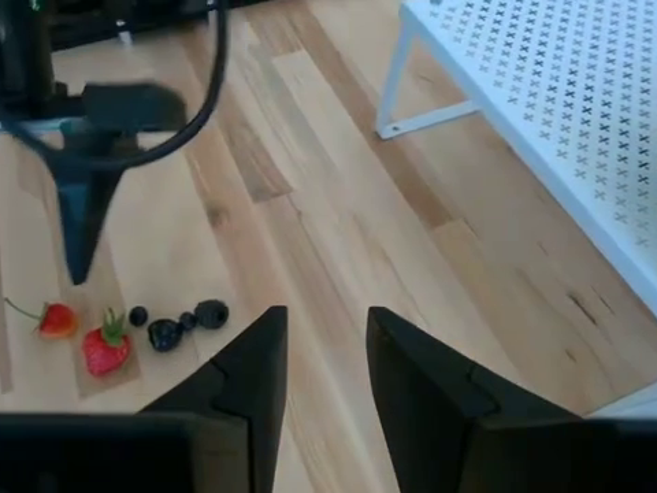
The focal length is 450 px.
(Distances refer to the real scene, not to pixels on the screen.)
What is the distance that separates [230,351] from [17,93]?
19.0 centimetres

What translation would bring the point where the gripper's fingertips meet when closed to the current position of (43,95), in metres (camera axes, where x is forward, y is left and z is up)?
(0.089, 0.136, 0.091)

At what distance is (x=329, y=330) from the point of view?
34.9 centimetres

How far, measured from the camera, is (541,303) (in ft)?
1.241

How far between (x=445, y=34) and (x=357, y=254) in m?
0.178

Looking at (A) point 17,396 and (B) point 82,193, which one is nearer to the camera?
(B) point 82,193

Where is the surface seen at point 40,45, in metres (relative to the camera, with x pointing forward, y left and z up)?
(0.197, 0.136, 0.095)

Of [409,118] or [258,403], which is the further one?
[409,118]

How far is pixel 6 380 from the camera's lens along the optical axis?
304 mm

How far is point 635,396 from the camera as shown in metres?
0.346

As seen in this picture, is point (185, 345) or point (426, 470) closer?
point (426, 470)

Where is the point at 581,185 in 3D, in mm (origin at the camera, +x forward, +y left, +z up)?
(262, -141, 34)

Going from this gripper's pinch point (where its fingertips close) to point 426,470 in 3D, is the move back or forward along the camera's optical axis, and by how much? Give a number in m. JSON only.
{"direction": "back", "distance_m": 0.036}

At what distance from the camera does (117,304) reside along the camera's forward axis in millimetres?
342

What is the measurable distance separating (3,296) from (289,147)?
283 mm

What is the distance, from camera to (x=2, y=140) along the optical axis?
1.355 feet

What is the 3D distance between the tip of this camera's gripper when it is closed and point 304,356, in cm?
23.6

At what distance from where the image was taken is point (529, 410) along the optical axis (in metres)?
0.062

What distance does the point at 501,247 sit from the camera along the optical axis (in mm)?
402

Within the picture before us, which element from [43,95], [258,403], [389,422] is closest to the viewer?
[258,403]

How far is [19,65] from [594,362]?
1.370ft

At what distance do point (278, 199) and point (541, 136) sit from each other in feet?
0.710

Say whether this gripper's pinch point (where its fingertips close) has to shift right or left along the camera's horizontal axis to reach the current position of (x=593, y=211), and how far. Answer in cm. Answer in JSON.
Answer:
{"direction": "right", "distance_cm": 14.2}

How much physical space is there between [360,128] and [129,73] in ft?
0.863

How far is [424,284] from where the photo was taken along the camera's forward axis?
377mm

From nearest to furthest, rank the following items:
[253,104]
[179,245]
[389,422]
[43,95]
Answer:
[389,422] → [43,95] → [179,245] → [253,104]

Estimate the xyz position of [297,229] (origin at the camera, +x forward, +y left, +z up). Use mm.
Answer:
(392, 28, 15)
